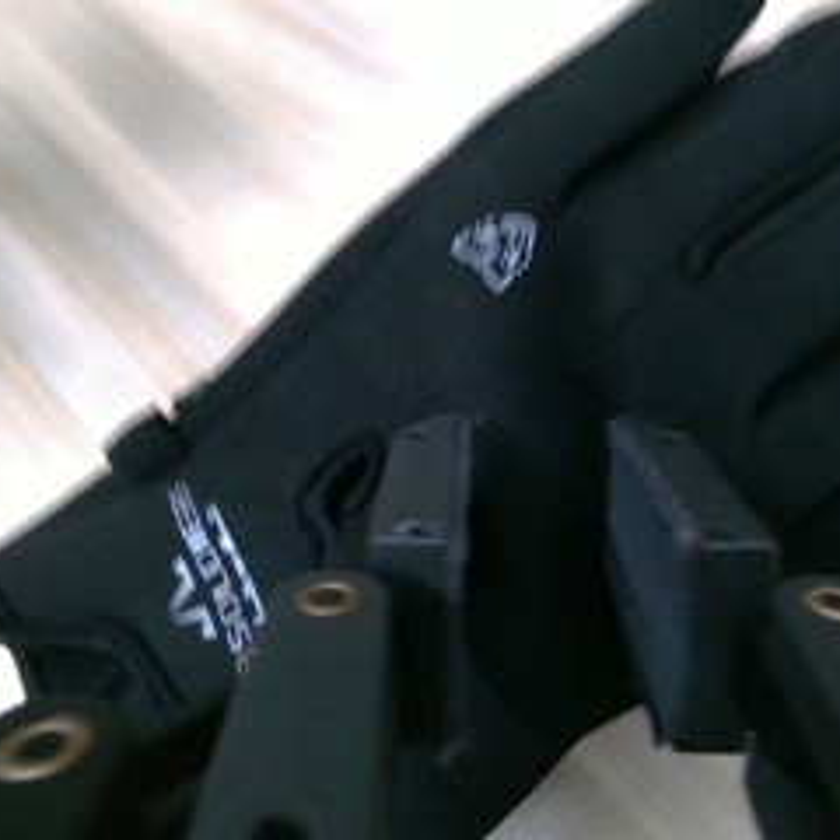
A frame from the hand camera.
A gripper closing on the white logo at <491, 246> needs an opening of about 1.3 cm.
The camera is separated from the white logo at <491, 246> by 12.7 cm.
